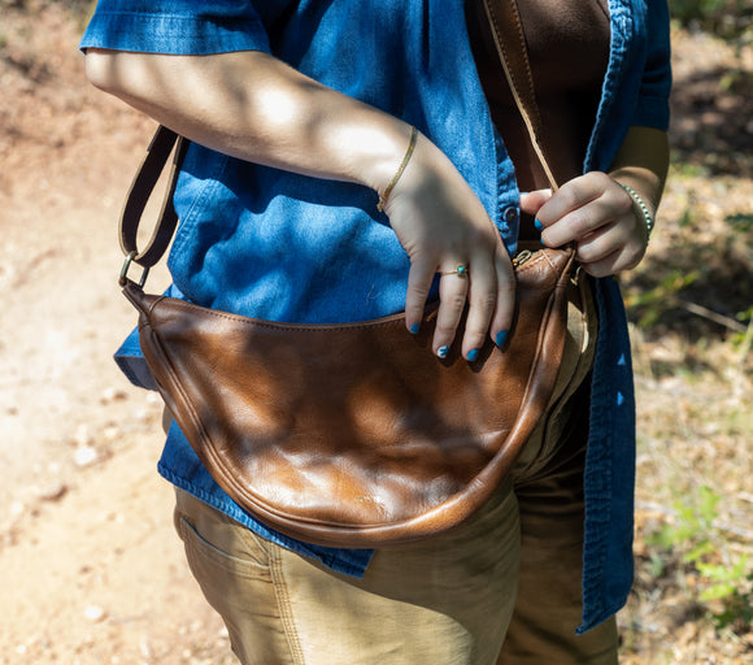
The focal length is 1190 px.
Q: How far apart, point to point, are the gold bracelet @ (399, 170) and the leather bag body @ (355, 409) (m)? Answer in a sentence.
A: Measured point to point, the gold bracelet @ (399, 170) and the leather bag body @ (355, 409) are 0.168 m apart.
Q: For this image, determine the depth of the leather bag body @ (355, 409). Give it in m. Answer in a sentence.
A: The photo places the leather bag body @ (355, 409) at a depth of 0.821 m.
